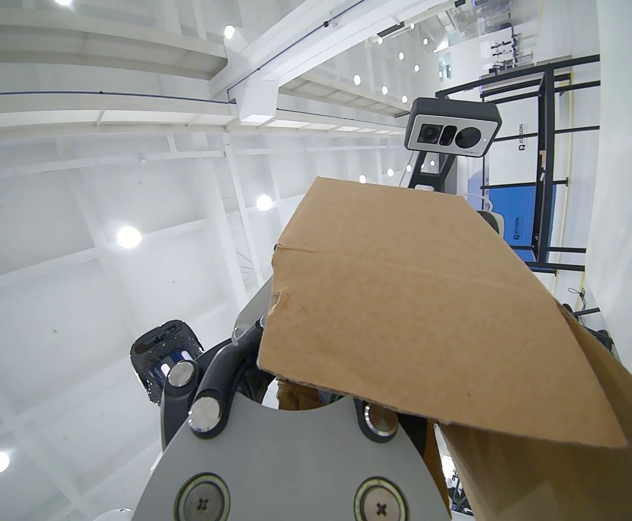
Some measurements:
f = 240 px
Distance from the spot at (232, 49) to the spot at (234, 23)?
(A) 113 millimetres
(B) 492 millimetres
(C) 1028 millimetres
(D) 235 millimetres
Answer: B
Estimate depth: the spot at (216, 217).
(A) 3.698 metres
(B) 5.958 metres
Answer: A
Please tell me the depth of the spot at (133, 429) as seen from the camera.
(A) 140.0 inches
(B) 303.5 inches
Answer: A
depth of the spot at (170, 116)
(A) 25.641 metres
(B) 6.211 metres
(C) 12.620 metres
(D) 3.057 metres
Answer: D
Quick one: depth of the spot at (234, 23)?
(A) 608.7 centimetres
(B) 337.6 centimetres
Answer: B
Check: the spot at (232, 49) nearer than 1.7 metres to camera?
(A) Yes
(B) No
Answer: B
